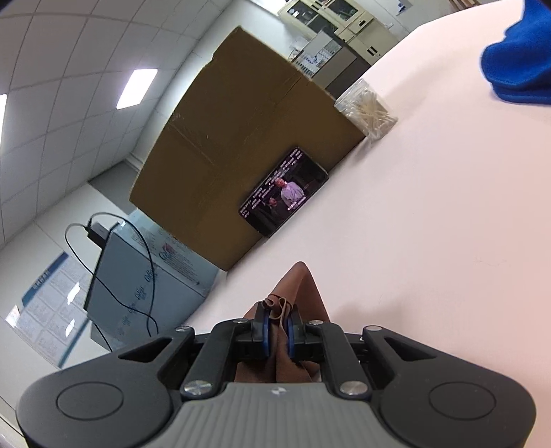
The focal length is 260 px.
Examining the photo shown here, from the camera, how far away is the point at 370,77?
73.8cm

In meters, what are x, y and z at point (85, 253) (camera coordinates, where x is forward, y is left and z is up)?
(2.746, 2.420, -0.328)

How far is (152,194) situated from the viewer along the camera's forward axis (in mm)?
524

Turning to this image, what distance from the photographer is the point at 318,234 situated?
0.34 metres

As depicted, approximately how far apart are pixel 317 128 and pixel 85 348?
118.20 inches

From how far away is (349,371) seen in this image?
5.8cm

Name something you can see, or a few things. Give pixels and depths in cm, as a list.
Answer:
- folded brown cloth [299, 285]: 13.8 cm

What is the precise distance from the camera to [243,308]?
38.1 cm

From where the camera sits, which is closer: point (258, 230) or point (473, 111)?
point (473, 111)

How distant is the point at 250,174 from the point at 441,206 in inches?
14.11

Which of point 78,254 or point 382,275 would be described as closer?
point 382,275

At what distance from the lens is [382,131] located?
36.2 cm

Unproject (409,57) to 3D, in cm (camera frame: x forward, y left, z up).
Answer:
(53.1, -34.4, 44.5)

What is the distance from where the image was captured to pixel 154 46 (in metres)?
2.56

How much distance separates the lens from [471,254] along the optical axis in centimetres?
12.8

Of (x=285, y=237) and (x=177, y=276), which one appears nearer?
(x=285, y=237)

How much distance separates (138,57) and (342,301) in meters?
3.53

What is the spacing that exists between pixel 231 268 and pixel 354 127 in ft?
1.32
